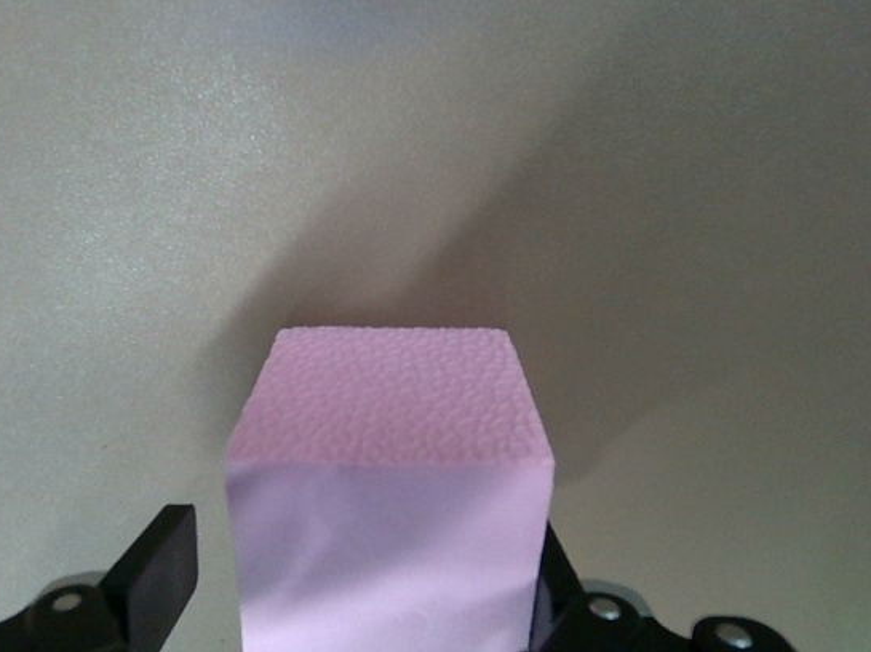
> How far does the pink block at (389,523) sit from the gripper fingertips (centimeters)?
I estimate 5.9 centimeters.
